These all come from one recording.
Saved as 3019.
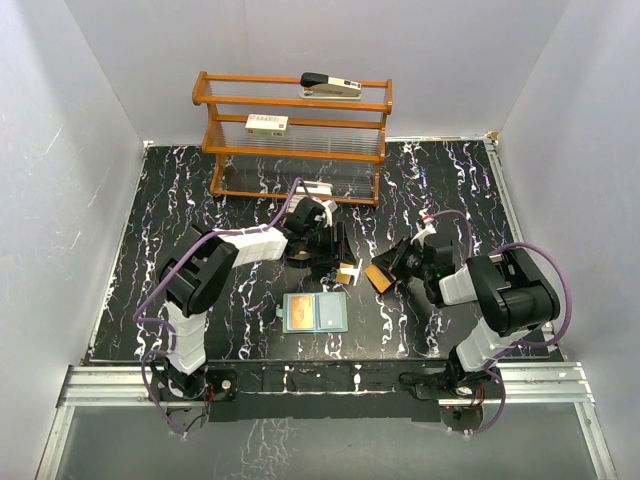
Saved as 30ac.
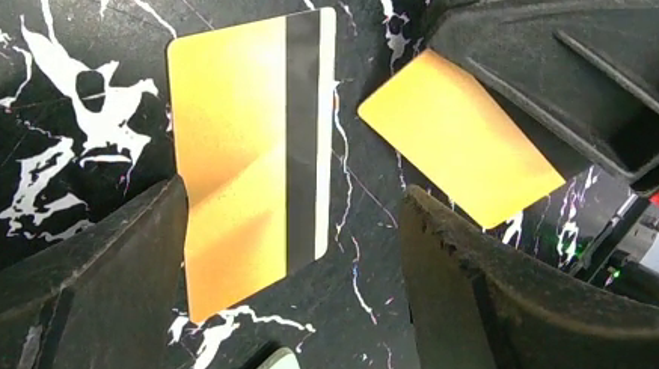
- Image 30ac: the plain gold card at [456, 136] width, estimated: 3.6 centimetres
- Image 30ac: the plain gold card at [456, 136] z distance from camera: 20.0 centimetres
